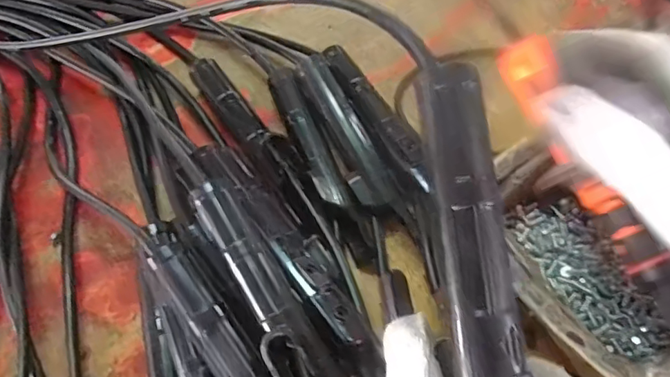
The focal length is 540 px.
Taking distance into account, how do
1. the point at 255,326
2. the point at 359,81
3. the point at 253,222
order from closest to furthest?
the point at 255,326 → the point at 253,222 → the point at 359,81

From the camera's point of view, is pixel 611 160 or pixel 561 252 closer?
pixel 611 160

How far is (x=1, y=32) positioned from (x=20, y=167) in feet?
0.570

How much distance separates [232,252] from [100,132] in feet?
0.749

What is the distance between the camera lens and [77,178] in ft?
1.509

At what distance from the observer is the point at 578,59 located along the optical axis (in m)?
0.260

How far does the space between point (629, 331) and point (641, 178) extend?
194 millimetres

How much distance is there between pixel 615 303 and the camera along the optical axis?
36.7 centimetres

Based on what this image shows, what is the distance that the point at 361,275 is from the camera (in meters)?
0.410

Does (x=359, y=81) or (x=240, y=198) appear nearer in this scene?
(x=240, y=198)

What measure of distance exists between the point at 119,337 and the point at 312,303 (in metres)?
0.163

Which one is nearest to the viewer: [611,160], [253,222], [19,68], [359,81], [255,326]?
[611,160]

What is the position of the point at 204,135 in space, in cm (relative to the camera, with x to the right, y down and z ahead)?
(-11.6, -4.6, 47.8)

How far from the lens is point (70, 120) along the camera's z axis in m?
0.494

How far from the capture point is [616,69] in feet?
0.815

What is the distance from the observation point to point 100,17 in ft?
1.838

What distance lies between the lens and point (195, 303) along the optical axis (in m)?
0.326

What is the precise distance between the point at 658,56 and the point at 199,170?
0.294 meters

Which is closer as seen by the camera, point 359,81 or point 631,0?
point 359,81

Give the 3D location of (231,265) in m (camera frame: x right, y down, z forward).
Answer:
(-0.066, 0.050, 0.340)

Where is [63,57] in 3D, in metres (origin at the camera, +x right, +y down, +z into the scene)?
(-0.257, -0.123, 0.512)

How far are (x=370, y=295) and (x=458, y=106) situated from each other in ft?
0.700

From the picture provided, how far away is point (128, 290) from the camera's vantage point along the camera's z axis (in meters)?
0.417
